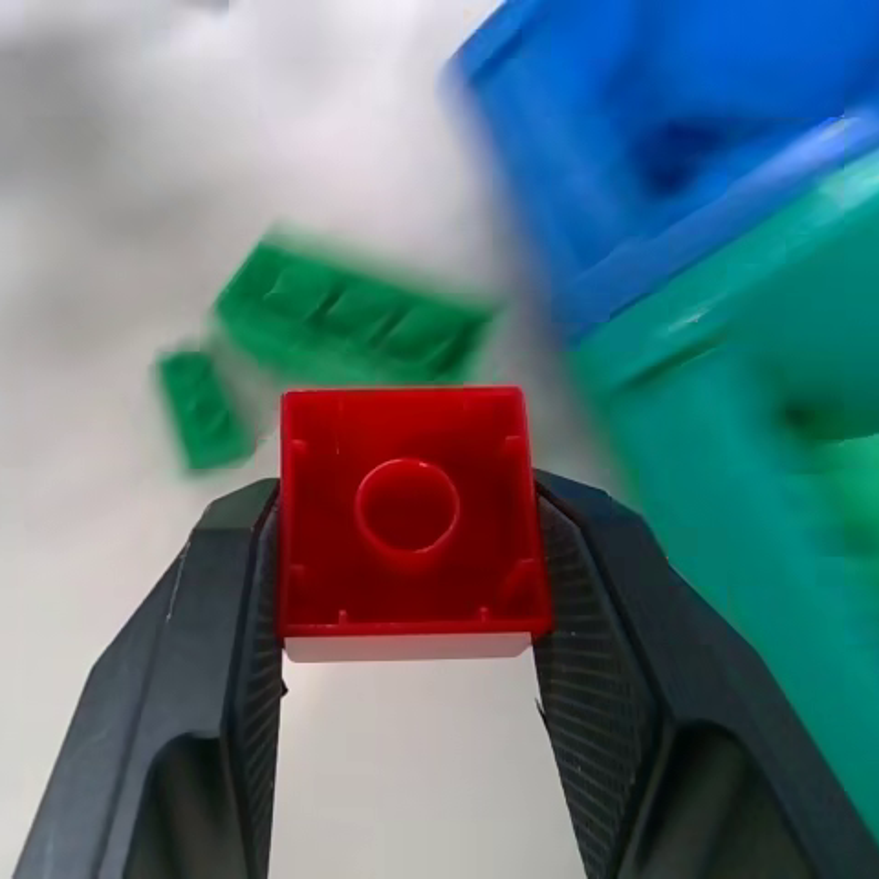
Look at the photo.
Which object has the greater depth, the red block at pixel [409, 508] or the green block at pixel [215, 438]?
green block
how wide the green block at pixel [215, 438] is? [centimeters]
1.6
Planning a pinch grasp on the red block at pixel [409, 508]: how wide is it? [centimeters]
3.0
